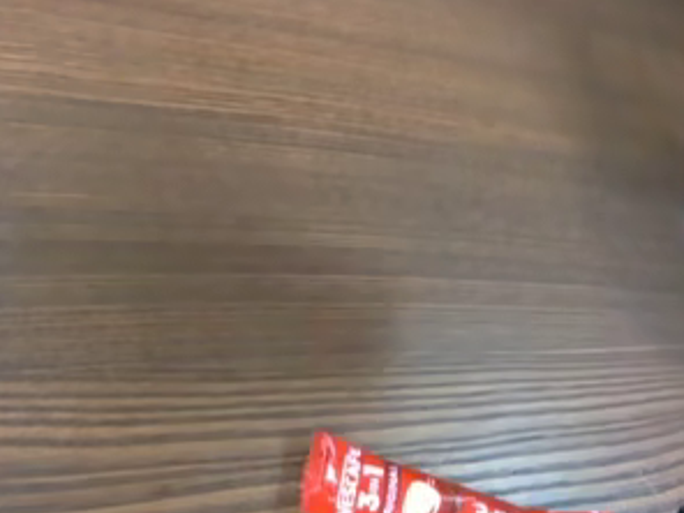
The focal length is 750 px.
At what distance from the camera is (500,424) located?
0.35m

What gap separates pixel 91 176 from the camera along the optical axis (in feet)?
0.99

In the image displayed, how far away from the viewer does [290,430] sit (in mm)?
299

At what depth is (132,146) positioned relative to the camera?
0.32 m

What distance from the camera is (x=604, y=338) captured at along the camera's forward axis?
398 millimetres

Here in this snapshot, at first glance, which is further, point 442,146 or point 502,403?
point 442,146

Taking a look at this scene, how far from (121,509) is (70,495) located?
1.8 cm

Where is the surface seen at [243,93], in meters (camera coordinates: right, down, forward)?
(-0.046, -0.076, 0.353)

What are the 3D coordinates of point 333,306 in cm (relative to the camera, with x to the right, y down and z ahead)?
(-0.4, 2.2, 33.1)

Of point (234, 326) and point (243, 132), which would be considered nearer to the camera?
point (234, 326)

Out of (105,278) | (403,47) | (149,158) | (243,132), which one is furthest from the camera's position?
(403,47)

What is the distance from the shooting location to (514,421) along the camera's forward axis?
35.0 centimetres

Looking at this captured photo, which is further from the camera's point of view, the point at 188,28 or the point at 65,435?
the point at 188,28

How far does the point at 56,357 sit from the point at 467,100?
0.861ft

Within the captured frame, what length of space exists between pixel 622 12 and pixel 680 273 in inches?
7.73

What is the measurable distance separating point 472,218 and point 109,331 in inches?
7.67

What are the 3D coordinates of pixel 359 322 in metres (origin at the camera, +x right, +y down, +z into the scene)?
(0.007, 0.029, 0.333)

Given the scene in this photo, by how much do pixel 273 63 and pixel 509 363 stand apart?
18.5 centimetres

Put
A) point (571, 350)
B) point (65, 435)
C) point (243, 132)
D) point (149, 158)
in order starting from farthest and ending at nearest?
point (571, 350), point (243, 132), point (149, 158), point (65, 435)

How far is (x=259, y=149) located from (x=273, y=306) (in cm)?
7.6

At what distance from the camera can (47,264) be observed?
280 mm

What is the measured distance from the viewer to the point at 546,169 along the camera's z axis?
42.9cm

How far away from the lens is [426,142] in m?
0.39
